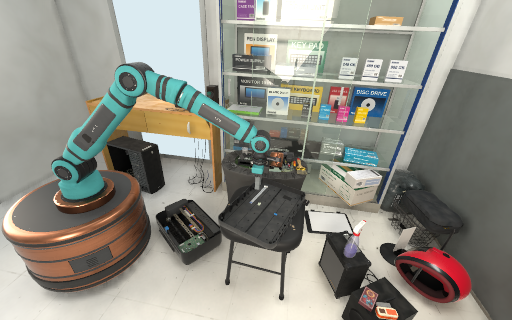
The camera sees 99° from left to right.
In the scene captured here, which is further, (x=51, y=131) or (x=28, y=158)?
(x=51, y=131)

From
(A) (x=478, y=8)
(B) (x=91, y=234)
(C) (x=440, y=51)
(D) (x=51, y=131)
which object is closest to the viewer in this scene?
(B) (x=91, y=234)

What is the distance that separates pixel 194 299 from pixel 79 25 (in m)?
2.496

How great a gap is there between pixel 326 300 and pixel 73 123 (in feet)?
8.973

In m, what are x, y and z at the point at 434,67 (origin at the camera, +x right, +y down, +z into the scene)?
(1.051, -0.545, 1.291)

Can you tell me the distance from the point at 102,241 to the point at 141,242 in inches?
9.95

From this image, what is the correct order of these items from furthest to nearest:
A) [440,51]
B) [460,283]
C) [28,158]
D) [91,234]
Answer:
1. [28,158]
2. [440,51]
3. [460,283]
4. [91,234]

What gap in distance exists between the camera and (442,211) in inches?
54.79

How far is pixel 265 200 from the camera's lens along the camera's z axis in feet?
3.901

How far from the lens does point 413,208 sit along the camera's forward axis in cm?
150.9

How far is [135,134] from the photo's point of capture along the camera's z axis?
2451 millimetres

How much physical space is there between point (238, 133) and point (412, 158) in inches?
74.17

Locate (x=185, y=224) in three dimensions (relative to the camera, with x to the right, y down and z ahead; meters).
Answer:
(-0.522, 0.477, 1.621)

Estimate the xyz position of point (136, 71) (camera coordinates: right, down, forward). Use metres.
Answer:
(-0.433, -0.321, 0.795)

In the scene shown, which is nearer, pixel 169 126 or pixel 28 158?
pixel 169 126

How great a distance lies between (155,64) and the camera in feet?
6.685

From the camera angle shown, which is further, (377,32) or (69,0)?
(69,0)

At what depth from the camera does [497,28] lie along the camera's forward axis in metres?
1.310

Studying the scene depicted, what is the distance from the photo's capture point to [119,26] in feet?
6.355

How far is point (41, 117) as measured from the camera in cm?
195.1

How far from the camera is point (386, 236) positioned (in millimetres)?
1610

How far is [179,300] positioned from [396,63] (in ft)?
6.217

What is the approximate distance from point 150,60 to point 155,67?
7.0 cm
